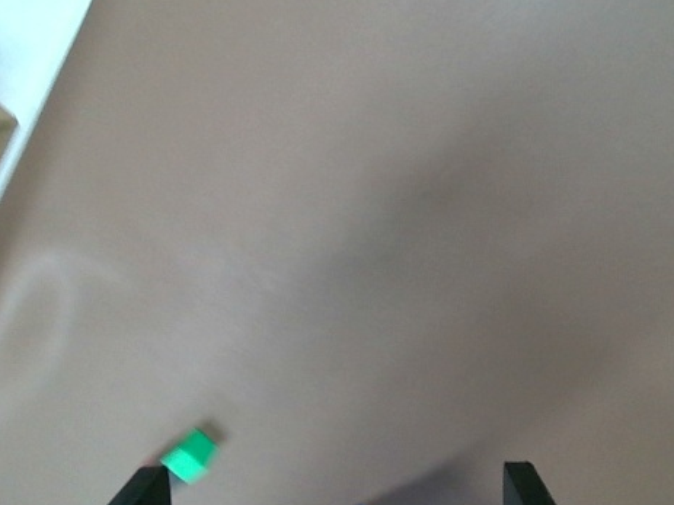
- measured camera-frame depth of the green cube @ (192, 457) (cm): 62
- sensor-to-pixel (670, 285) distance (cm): 45
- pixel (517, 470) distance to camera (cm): 14
